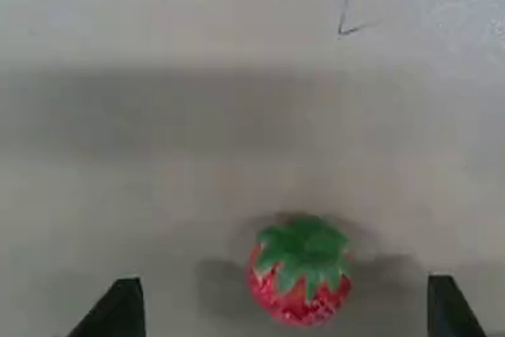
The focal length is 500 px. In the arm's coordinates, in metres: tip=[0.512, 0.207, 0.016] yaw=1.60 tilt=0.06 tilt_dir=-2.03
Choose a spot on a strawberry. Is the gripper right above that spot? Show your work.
Strawberry: at (299, 269)
Going straight down, the gripper lands at: (289, 281)
Offset right in the picture ~ 0.003 m
Offset up in the picture ~ 0.007 m
Picture right, in the arm's axes = (cos(yaw), sin(yaw)) = (cos(1.60), sin(1.60)) = (-0.029, 1.000)
Picture up, in the arm's axes = (-sin(yaw), cos(yaw)) = (-1.000, -0.029)
Move = offset right * picture right + offset up * picture up = 0.003 * (-0.029, 1.000) + 0.007 * (-1.000, -0.029) = (-0.007, 0.003) m
Target = tip + move = (0.512, 0.207) + (-0.007, 0.003) = (0.505, 0.210) m
Length of the move = sqrt((-0.007)**2 + 0.003**2) = 0.008 m
Lined up (within 0.02 m)? 0.008 < 0.02, so yes
